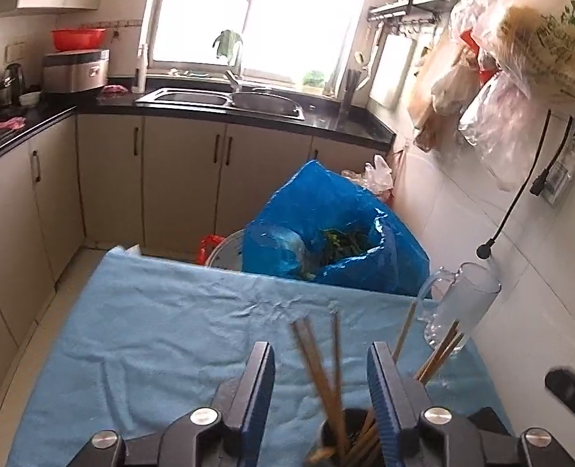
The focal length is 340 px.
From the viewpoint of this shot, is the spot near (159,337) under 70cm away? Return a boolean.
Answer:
true
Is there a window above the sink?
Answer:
Yes, there is a bright window above the sink.
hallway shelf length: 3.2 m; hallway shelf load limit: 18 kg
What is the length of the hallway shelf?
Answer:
The hallway shelf is 3.2 m long.
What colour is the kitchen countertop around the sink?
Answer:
The countertop around the sink is black.
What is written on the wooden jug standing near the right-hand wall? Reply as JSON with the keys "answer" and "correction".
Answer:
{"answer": null, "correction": "The jug near the right-hand wall is clear and see-through, not wooden, and no writing can be made out on it."}
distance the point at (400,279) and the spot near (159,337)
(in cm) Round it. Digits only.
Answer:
54
